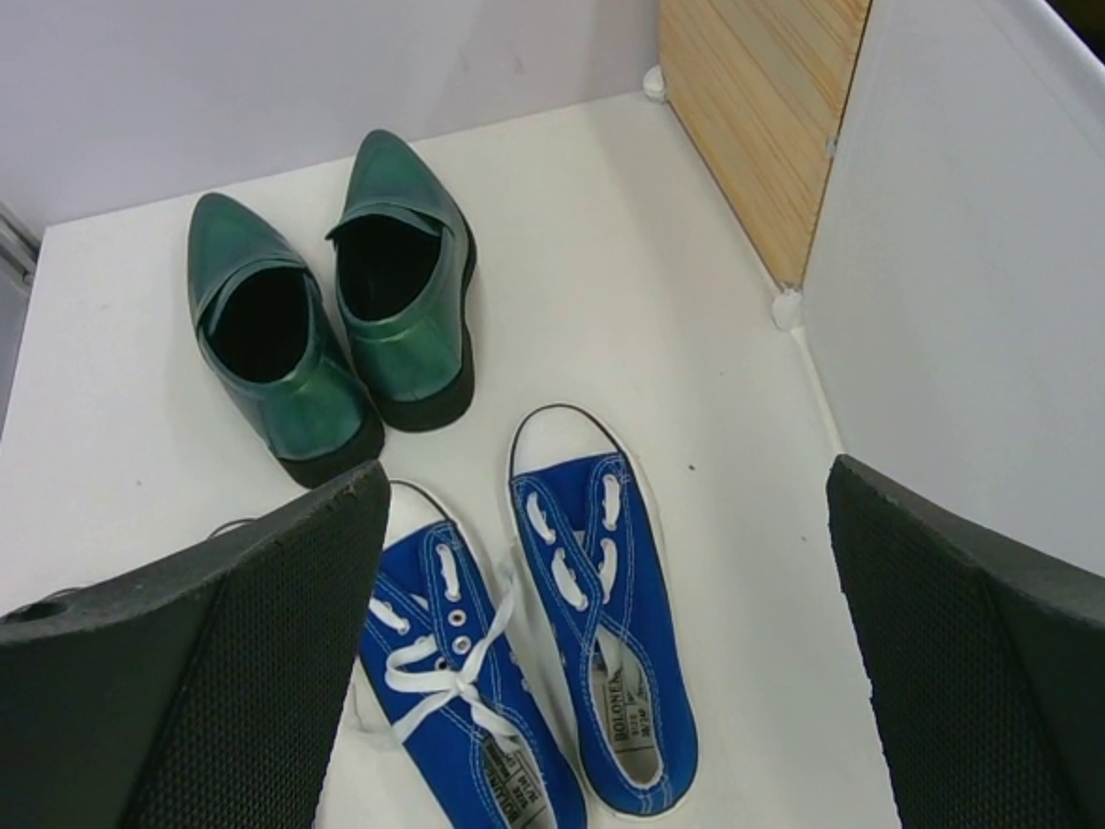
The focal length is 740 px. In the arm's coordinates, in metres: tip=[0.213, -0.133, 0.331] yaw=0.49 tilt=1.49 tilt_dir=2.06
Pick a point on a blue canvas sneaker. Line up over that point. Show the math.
Blue canvas sneaker: pixel (447, 683)
Going straight down, the gripper lands at: (633, 725)
Error right in the image ≈ -0.096 m
Error up in the image ≈ 0.020 m
Image right, in the arm's axes = (cos(yaw), sin(yaw)) = (cos(0.49), sin(0.49)) = (0.882, 0.471)
Image up, in the arm's axes = (-sin(yaw), cos(yaw)) = (-0.471, 0.882)
Move = error right × image right + error up × image up = -0.096 × (0.882, 0.471) + 0.020 × (-0.471, 0.882) = (-0.094, -0.028) m
Goal = tip + move = (0.213, -0.133) + (-0.094, -0.028) = (0.119, -0.161) m
Length of the move = √((-0.094)² + (-0.028)²) = 0.098 m
Lined up to begin with (within 0.02 m)? 0.098 ≥ 0.02, so no
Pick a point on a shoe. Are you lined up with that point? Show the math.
Shoe: pixel (265, 332)
Going straight down, the gripper lands at: (633, 725)
Error right in the image ≈ -0.253 m
Error up in the image ≈ 0.257 m
Image right, in the arm's axes = (cos(yaw), sin(yaw)) = (cos(0.49), sin(0.49)) = (0.882, 0.471)
Image up, in the arm's axes = (-sin(yaw), cos(yaw)) = (-0.471, 0.882)
Move = error right × image right + error up × image up = -0.253 × (0.882, 0.471) + 0.257 × (-0.471, 0.882) = (-0.344, 0.108) m
Goal = tip + move = (0.213, -0.133) + (-0.344, 0.108) = (-0.131, -0.025) m
Length of the move = √((-0.344)² + 0.108²) = 0.361 m
Lined up (within 0.02 m)? 0.361 ≥ 0.02, so no
